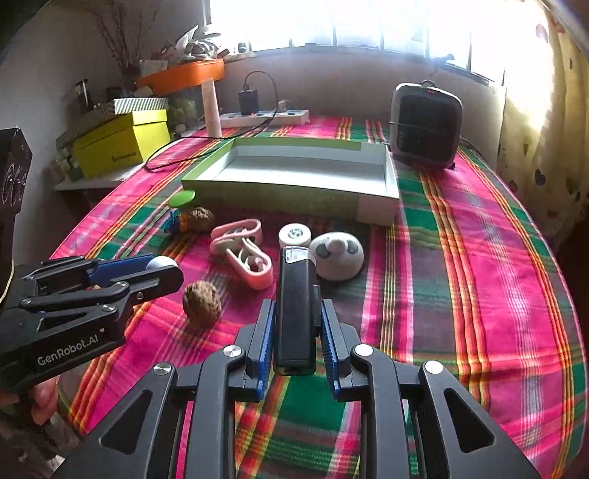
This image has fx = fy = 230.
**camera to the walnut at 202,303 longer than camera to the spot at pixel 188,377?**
Yes

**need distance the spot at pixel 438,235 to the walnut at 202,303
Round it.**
About 22 cm

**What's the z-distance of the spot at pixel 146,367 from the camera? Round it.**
About 12 cm

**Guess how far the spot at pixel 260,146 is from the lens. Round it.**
About 35 cm

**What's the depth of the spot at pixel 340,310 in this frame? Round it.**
About 16 cm

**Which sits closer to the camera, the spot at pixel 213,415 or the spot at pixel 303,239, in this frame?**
The spot at pixel 213,415

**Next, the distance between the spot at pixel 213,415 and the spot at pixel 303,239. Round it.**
About 15 cm

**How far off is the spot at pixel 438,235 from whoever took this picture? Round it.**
About 21 cm

